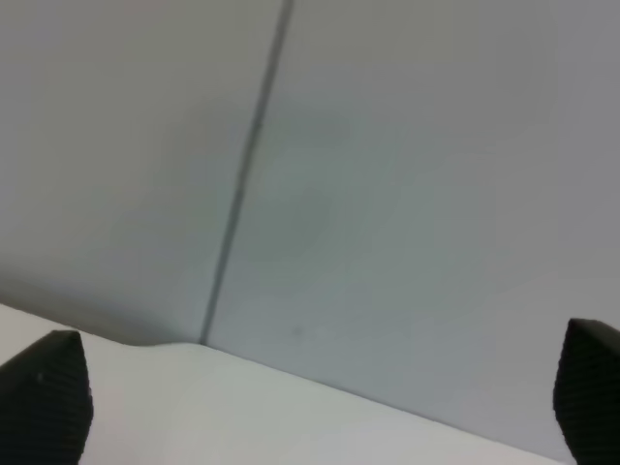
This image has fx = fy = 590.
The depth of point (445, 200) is 444 mm.
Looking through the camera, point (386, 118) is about 427 mm away.
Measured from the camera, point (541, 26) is 388 mm away.
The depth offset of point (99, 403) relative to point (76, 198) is -69 mm.
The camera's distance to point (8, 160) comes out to 481 mm.
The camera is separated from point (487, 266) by 461 mm.
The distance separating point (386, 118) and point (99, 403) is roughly 287 mm.
